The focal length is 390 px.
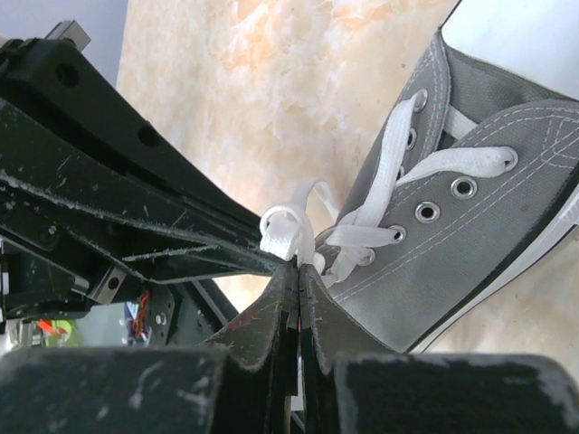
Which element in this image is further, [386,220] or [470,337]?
[470,337]

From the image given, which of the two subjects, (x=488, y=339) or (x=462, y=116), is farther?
(x=488, y=339)

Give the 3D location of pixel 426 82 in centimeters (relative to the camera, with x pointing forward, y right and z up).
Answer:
(15.3, 5.5, 5.4)

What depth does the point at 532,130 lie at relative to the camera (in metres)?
0.127

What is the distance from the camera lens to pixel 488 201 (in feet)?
0.461

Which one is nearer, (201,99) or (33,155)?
(33,155)

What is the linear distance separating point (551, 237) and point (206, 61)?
0.345m

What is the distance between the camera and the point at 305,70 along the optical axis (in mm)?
278

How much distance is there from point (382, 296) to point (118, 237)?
0.118 m

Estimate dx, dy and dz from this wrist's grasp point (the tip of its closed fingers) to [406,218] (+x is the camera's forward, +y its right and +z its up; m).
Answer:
(0.005, 0.043, 0.021)

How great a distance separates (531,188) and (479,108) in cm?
3.5

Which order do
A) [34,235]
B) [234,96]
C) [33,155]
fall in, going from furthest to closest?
[234,96]
[34,235]
[33,155]

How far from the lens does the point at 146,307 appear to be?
477 mm

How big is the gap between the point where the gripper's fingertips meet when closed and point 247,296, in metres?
0.196

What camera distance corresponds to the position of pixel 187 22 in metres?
0.421

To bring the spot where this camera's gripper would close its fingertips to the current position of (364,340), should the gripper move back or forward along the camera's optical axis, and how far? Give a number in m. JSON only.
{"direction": "back", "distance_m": 0.070}

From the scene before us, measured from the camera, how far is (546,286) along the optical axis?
160mm

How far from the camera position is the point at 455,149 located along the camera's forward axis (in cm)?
13.5

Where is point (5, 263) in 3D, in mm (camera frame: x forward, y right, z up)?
(382, -270, -44)

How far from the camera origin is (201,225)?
151 millimetres

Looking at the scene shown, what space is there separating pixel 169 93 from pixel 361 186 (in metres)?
0.346

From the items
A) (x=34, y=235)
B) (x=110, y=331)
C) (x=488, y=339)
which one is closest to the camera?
(x=34, y=235)

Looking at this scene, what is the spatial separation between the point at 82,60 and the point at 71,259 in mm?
87

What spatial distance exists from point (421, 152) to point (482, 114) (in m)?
0.026

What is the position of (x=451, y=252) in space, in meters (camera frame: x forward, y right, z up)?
(0.152, 0.065, -0.014)

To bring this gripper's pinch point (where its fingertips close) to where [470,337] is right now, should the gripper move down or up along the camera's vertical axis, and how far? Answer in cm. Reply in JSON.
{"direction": "down", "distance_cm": 3.7}

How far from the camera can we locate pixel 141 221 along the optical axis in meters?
0.144
